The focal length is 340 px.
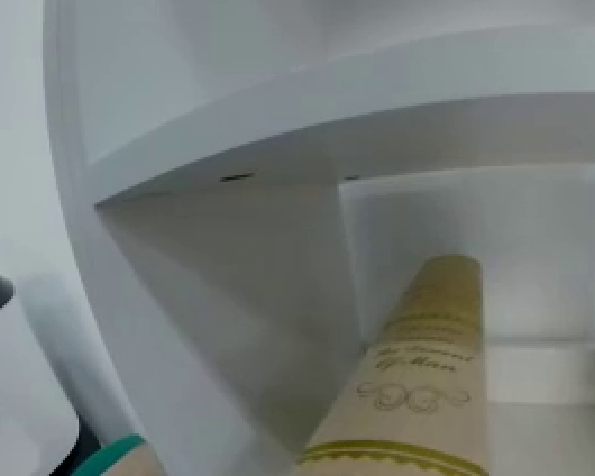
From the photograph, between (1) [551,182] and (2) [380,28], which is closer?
(1) [551,182]

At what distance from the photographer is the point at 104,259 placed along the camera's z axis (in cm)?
14.4

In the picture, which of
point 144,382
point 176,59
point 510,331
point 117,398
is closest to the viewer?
point 144,382

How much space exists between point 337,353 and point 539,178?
0.229 metres

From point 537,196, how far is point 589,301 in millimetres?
105

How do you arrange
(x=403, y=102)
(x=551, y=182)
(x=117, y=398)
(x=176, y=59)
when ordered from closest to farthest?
1. (x=403, y=102)
2. (x=176, y=59)
3. (x=551, y=182)
4. (x=117, y=398)

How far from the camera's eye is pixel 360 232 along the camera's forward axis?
1.063 ft

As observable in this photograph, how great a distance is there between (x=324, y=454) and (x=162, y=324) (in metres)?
0.117

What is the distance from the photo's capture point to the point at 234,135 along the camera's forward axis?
96mm

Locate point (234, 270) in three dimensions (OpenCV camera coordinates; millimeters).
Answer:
(-35, 17, 198)

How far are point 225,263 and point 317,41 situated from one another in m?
0.218

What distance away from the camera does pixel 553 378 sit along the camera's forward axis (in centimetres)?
23.3

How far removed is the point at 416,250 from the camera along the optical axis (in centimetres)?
30.0

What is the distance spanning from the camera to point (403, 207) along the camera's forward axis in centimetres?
30.1

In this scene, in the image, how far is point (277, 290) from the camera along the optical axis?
229 millimetres

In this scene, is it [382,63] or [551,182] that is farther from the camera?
[551,182]

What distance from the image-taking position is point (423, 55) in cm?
6.9

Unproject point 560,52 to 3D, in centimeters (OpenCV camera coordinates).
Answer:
(4.8, -4.1, 5.4)

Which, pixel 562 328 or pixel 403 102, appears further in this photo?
pixel 562 328

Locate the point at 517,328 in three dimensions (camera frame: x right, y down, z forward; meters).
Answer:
(0.198, 0.075, 0.257)

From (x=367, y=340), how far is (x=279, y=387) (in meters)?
0.144

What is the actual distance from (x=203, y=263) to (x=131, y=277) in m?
0.040

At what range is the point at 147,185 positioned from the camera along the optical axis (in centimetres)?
12.7
